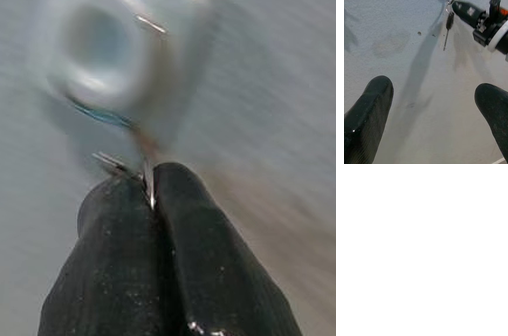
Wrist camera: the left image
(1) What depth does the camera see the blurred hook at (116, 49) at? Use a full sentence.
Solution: Relative to the camera, the blurred hook at (116, 49) sits at a depth of 11.4 centimeters.
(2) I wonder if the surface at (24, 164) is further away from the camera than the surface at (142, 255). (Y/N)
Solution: Y
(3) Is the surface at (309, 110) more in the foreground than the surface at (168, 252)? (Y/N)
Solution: N
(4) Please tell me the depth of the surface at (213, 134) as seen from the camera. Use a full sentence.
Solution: The surface at (213, 134) lies at roughly 11.6 centimeters from the camera.
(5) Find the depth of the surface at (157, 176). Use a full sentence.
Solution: Looking through the camera, the surface at (157, 176) is about 11.1 centimeters away.
